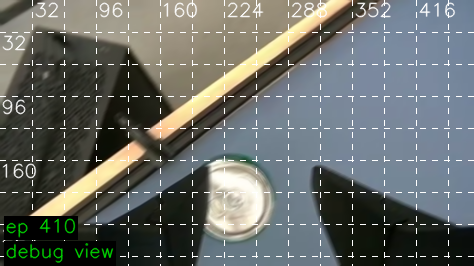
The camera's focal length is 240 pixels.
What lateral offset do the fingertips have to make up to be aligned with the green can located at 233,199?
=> Left by 1.4 centimetres
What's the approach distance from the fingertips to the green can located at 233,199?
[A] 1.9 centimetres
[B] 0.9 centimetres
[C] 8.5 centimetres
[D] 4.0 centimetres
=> D
